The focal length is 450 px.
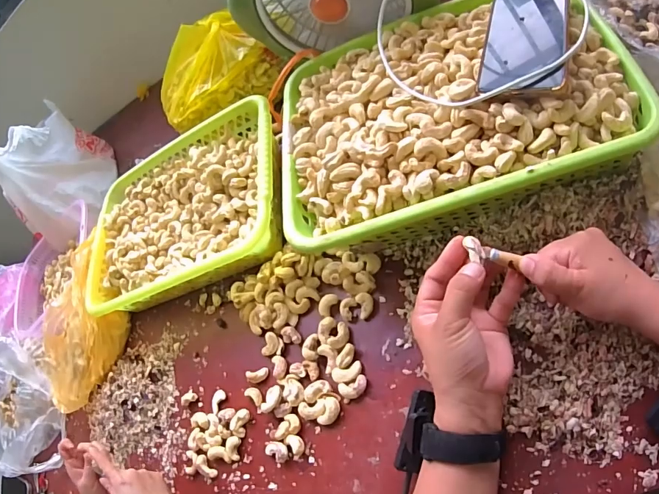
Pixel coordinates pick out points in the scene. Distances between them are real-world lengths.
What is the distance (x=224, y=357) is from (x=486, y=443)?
33.2 centimetres

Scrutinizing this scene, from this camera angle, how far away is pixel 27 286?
0.79 m

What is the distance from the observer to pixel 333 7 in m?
0.47

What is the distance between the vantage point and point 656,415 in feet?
0.81

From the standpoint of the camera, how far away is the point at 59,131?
801 mm

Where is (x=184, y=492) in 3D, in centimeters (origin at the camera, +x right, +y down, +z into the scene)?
(-17.9, 28.6, 46.0)

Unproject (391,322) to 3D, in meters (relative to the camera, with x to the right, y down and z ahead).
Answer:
(0.058, 0.072, 0.424)

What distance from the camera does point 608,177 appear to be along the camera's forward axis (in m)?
0.34

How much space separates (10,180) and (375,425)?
82.3 cm

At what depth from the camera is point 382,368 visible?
407 millimetres

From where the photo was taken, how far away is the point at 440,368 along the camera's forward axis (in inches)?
11.81

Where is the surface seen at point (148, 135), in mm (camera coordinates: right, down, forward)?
(-397, -247, 912)

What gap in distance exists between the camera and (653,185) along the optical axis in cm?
30.2

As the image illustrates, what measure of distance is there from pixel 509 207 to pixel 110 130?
0.96 m

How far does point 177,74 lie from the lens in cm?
66.6

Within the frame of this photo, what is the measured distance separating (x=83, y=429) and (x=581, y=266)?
2.309 feet
